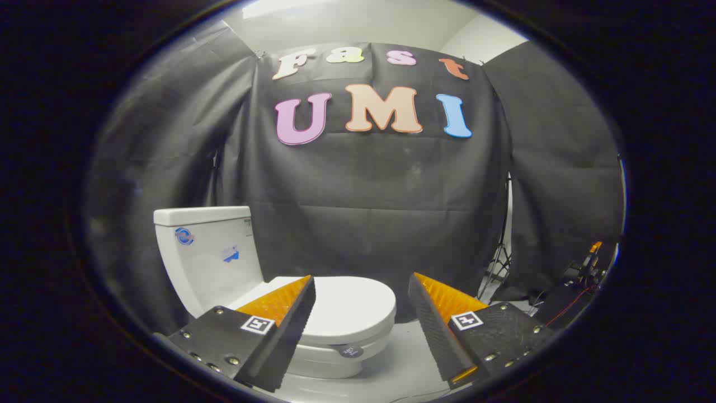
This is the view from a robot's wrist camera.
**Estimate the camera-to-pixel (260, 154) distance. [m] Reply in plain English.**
0.804 m.

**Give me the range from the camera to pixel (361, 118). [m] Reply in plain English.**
That's 0.757 m.

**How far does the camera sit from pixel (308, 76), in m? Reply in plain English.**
0.763 m or so.

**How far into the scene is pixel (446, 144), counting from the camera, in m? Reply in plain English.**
0.748 m from the camera.

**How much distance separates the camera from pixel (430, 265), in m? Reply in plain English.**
I'd say 0.751 m.

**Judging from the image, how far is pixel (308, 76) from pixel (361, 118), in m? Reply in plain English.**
They're about 0.516 m apart.

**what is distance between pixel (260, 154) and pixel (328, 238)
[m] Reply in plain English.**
roughly 0.603 m

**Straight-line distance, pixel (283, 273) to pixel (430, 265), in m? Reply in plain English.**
Straight line: 0.709 m.

